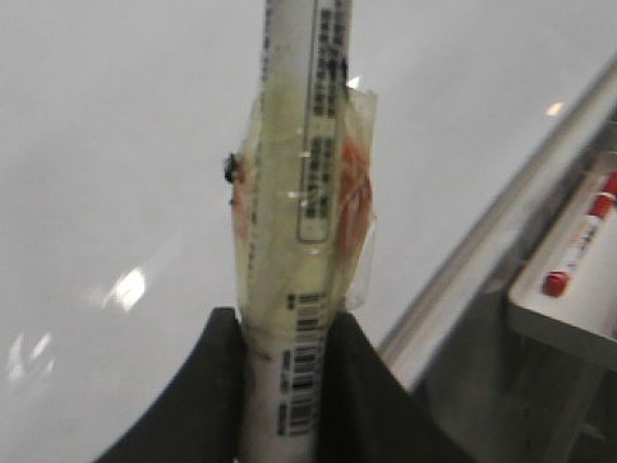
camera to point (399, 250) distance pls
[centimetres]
24.7cm
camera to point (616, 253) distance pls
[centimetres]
47.6cm
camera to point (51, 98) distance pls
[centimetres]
18.6cm
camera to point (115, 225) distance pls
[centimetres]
18.9cm
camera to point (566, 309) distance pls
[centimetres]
44.2cm
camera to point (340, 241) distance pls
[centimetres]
10.6cm
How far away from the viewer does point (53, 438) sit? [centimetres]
17.0cm
